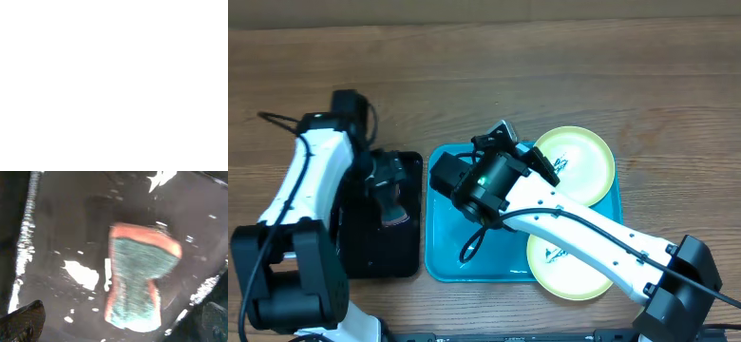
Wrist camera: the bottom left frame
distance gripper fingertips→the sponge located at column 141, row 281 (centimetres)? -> Distance is 3.7 centimetres.
